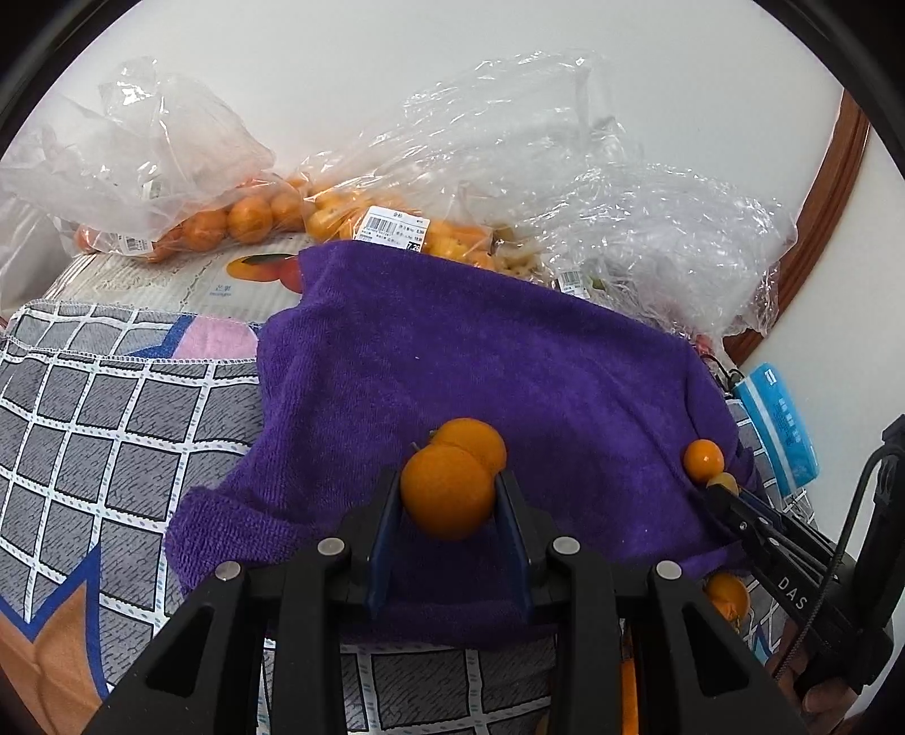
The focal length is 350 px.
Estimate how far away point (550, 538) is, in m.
0.081
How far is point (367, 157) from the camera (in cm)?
22.5
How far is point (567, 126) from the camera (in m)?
0.225
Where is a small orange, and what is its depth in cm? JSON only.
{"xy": [469, 435], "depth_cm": 14.0}
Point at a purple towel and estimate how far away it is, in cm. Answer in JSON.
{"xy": [397, 343], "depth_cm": 19.3}
